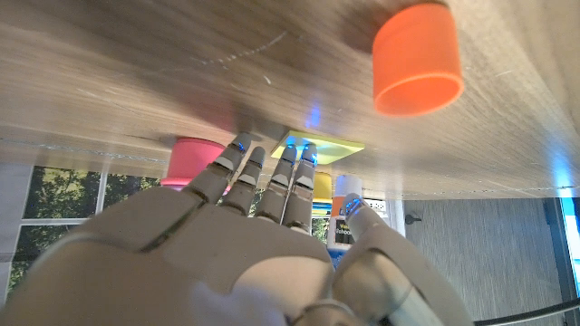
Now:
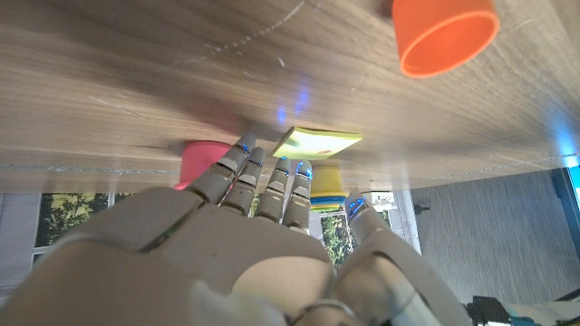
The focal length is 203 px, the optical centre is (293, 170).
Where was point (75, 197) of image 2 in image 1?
[67, 173]
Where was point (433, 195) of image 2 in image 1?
[427, 207]
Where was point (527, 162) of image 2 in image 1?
[516, 190]
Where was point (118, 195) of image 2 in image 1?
[110, 175]
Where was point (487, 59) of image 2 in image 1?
[469, 99]
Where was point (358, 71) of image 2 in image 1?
[344, 95]
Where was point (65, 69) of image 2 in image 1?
[53, 63]
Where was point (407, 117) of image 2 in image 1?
[395, 139]
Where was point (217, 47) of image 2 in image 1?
[203, 61]
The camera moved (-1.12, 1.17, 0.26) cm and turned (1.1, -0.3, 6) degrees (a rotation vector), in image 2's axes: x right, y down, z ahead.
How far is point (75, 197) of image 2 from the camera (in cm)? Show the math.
In image 1: (67, 173)
Lens distortion: small
Corrected for the turn = (67, 173) rotated by (-1.1, 0.3, -6) degrees = (71, 200)
Shift in x = 71 − 75 = -4 px, too small to triangulate
Estimated depth ≈ 44.6 cm
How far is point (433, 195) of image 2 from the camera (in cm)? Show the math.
In image 1: (427, 207)
Lens distortion: small
Corrected for the turn = (427, 207) rotated by (-1.1, 0.3, -6) degrees = (432, 197)
Shift in y = 197 − 195 = 2 px, too small to triangulate
Estimated depth ≈ 201.7 cm
